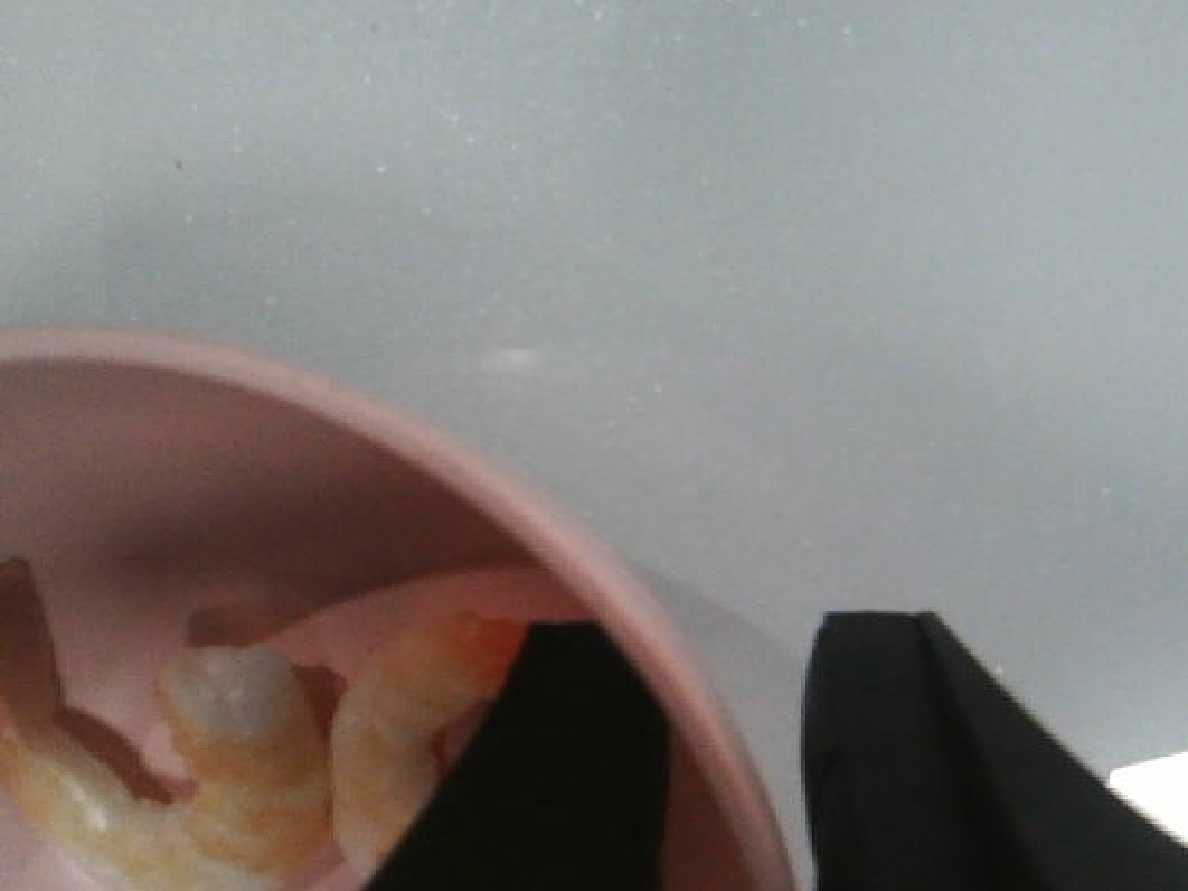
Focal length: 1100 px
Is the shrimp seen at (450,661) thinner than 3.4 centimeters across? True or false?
True

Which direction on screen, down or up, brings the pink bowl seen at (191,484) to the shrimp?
down

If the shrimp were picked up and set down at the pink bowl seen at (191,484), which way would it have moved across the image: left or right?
left

